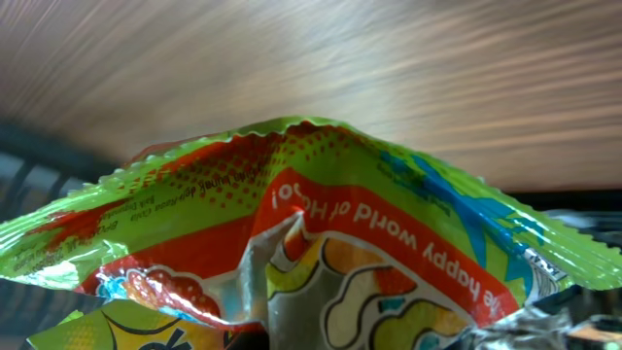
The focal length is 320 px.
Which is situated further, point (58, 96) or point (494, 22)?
point (58, 96)

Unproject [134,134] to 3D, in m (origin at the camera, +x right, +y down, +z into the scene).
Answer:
(-0.180, -0.041, 0.326)

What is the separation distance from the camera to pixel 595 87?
162 mm

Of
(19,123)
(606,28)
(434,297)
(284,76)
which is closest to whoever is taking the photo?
(434,297)

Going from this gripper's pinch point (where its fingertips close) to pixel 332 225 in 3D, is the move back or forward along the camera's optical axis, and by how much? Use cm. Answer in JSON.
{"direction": "back", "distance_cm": 1.8}

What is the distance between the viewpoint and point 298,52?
17.6 cm

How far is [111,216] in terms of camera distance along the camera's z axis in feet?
0.310

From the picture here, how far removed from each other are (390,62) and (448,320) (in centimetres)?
13.6

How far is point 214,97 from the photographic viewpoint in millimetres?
235

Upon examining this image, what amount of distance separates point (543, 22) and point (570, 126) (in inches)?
3.65

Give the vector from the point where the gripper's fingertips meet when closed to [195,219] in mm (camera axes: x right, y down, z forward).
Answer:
(-31, -22, -7)

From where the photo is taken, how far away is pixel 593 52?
0.143 m

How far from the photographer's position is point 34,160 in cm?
37.6

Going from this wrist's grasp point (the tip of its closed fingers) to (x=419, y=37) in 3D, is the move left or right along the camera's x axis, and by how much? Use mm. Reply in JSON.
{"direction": "right", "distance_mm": 54}

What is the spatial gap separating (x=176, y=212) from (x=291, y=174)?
0.037 m

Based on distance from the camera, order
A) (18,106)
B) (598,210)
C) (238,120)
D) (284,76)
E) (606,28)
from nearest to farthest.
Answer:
(606,28)
(284,76)
(238,120)
(598,210)
(18,106)

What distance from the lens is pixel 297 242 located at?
3.01 inches

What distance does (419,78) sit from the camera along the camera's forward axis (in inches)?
7.00

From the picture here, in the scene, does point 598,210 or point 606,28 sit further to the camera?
point 598,210

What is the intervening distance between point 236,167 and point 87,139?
365 millimetres

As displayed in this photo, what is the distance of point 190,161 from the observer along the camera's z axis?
94mm

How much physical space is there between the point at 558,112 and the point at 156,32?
23.9cm

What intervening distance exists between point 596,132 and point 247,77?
22.3 centimetres

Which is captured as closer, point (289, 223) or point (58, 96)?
point (289, 223)

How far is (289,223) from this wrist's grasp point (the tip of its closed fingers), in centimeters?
2.9

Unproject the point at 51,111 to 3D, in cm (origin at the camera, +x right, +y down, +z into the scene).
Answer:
(-25.5, -6.2, 31.0)

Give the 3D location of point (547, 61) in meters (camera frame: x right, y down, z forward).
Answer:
(0.117, -0.055, 0.152)
